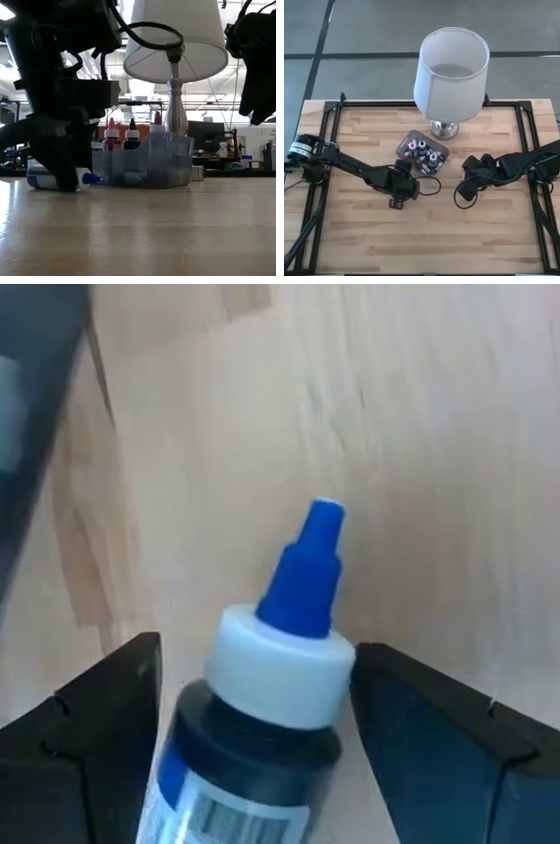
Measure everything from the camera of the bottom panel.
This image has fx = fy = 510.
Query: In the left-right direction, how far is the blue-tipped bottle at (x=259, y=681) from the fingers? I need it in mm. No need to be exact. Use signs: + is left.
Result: +2
